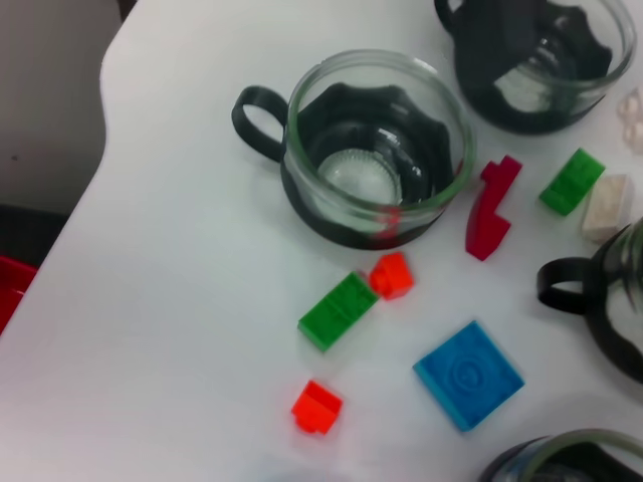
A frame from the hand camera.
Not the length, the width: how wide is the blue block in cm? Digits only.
3.4
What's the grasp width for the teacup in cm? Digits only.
8.0
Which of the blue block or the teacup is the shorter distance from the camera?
blue block
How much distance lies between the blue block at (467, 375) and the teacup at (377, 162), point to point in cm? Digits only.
10.4
